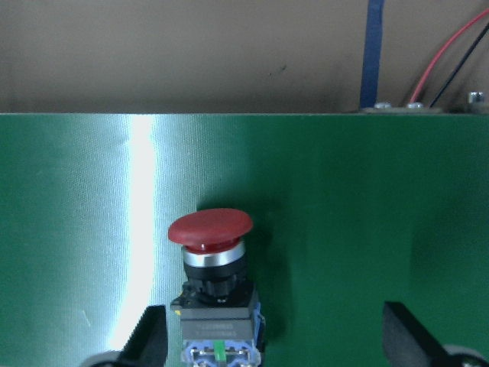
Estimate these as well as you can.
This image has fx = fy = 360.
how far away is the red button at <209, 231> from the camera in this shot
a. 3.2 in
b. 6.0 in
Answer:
b
